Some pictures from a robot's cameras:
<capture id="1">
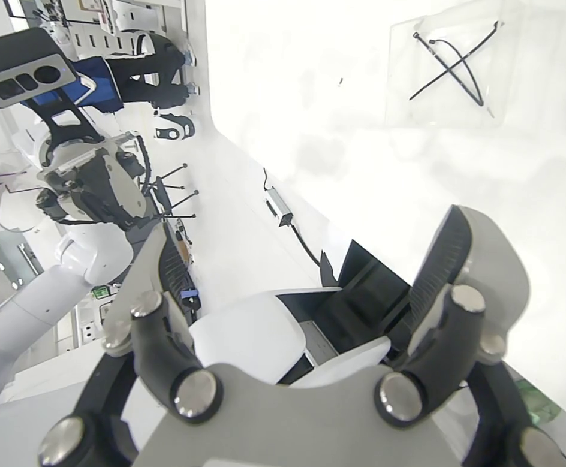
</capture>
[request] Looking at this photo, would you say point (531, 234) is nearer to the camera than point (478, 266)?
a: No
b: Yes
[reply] a
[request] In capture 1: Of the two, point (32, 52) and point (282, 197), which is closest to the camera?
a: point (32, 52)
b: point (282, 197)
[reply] a
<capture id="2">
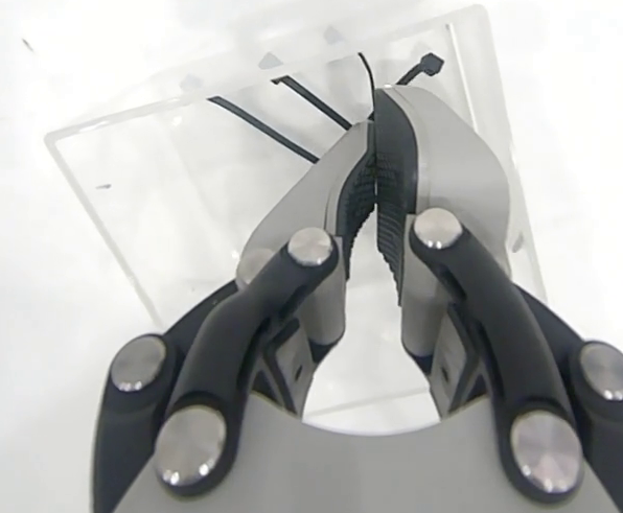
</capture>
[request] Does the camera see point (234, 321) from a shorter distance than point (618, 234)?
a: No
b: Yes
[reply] b
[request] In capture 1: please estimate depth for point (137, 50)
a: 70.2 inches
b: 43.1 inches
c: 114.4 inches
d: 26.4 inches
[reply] c
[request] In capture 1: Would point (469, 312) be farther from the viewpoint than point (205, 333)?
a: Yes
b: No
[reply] b
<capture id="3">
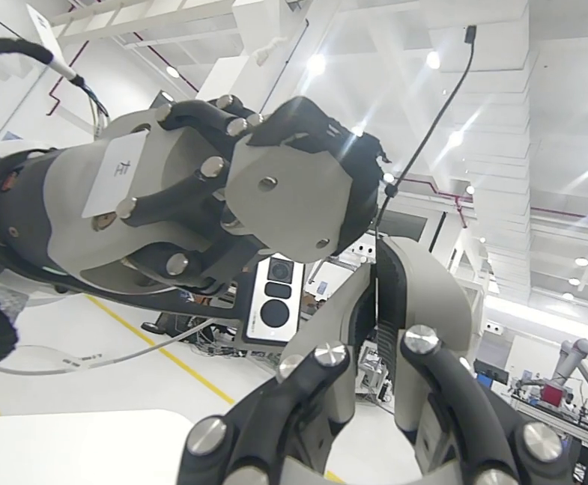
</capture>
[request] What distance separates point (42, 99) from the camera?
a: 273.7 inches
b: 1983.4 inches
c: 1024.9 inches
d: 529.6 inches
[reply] a
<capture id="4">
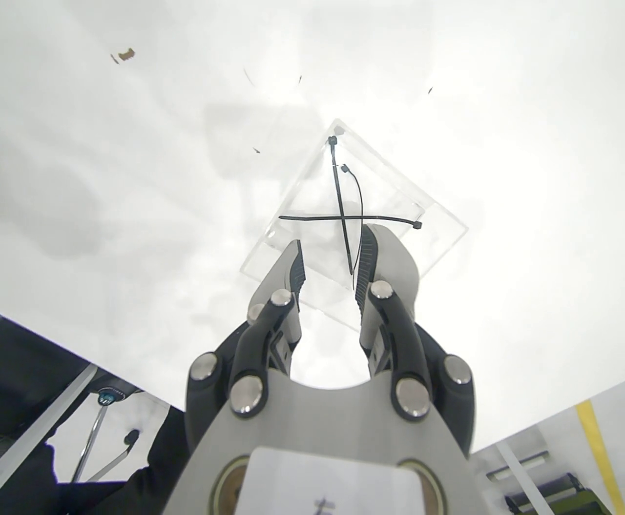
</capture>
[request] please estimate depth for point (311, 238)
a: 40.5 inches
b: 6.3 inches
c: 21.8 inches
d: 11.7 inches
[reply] b
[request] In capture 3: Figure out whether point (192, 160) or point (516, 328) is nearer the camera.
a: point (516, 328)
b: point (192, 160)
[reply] b
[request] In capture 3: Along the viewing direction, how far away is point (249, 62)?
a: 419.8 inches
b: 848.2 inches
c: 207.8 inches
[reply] c
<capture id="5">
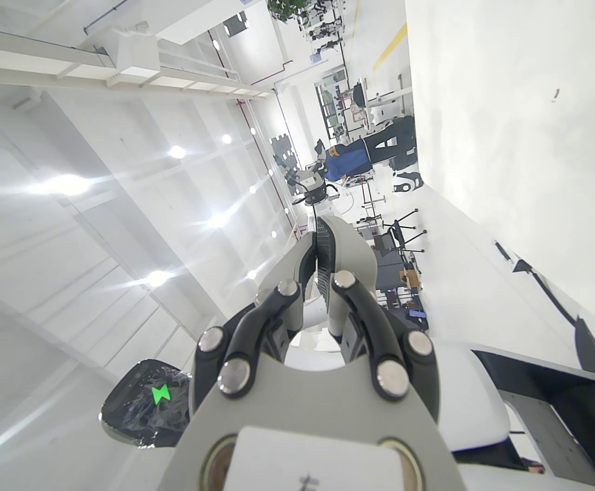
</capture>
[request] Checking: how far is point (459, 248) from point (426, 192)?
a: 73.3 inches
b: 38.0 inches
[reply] b
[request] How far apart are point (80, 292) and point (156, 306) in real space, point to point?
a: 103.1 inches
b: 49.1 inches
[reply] b
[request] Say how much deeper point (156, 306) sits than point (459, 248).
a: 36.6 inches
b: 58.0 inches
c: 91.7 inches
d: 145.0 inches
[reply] c
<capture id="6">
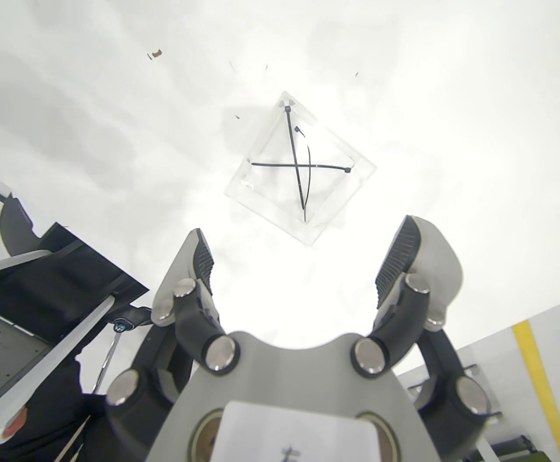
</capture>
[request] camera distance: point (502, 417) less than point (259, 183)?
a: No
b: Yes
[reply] a
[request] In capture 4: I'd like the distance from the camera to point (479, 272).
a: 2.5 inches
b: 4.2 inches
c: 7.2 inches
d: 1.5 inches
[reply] c
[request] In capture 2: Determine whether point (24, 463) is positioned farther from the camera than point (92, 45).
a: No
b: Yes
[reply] b
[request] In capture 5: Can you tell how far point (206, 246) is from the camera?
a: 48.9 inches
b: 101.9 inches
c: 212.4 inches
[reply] c
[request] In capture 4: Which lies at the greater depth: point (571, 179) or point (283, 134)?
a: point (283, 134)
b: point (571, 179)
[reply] b
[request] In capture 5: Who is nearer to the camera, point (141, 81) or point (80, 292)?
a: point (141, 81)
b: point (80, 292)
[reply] b
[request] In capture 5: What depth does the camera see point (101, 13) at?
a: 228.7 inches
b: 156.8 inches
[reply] b
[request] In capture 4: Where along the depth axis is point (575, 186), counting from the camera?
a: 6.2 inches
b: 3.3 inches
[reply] a
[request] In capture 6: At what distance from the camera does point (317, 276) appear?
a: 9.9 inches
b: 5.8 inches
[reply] a
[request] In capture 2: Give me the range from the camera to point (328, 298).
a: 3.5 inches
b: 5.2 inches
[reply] a
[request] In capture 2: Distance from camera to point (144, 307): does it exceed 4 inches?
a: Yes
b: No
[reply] a
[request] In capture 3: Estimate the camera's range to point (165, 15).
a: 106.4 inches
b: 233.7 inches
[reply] b
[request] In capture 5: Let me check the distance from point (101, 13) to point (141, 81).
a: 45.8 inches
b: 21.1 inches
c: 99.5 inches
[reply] a
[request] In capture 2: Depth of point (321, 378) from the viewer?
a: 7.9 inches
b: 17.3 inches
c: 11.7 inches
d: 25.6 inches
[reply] a
